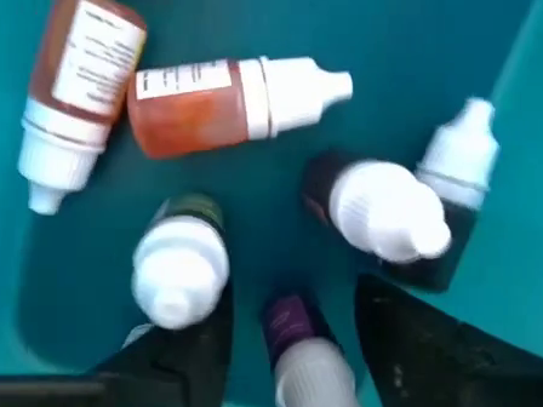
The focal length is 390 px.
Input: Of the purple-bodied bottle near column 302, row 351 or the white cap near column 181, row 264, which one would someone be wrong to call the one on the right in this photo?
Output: The white cap
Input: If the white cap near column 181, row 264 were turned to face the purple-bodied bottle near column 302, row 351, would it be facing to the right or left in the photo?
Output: Right
